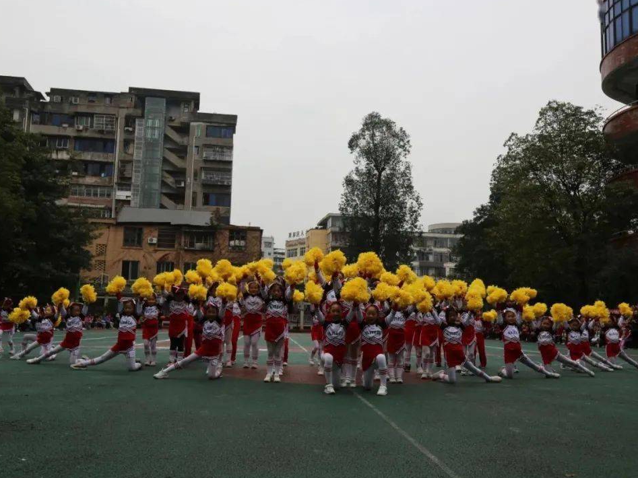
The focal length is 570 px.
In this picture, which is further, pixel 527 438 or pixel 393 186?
pixel 393 186

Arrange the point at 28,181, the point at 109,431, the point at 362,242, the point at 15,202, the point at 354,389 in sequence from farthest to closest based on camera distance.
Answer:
1. the point at 362,242
2. the point at 28,181
3. the point at 15,202
4. the point at 354,389
5. the point at 109,431

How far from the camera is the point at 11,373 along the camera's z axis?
10484 mm

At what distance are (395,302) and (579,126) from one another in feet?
84.2

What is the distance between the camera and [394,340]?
1092 centimetres

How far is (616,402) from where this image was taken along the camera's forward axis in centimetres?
914

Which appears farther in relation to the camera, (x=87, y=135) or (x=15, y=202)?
(x=87, y=135)

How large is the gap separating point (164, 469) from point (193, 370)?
754 cm

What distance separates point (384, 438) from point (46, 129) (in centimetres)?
5878

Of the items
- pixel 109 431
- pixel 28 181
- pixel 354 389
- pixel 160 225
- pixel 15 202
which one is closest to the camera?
pixel 109 431

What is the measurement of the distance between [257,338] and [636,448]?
308 inches

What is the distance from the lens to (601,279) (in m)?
27.2

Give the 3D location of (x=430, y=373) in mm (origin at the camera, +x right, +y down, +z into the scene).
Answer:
(2305, 2787, 11927)

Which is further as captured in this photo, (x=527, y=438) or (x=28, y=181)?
(x=28, y=181)

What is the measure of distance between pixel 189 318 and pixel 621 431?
361 inches

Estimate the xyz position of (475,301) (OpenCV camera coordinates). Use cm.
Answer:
(319, 128, 1173)

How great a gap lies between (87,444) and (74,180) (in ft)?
178

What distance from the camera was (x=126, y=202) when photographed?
183ft

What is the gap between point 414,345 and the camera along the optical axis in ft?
43.0

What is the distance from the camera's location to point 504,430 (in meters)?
6.76

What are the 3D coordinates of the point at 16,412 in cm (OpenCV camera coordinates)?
(-367, 210, 691)

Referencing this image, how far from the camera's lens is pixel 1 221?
28.4 m

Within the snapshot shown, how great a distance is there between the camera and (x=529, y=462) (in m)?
5.42
